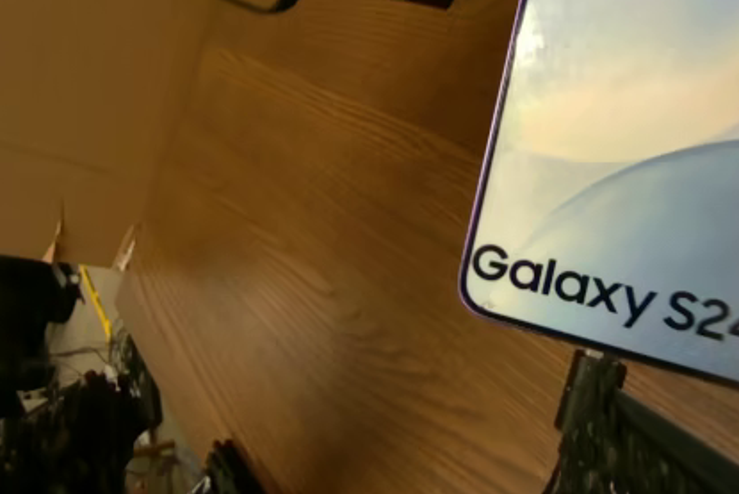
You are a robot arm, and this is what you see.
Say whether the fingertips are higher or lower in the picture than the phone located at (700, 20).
lower
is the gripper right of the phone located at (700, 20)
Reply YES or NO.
NO
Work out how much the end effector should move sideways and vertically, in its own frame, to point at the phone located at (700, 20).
7.6 centimeters right / 5.3 centimeters up
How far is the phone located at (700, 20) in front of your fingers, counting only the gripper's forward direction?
6.1 centimeters
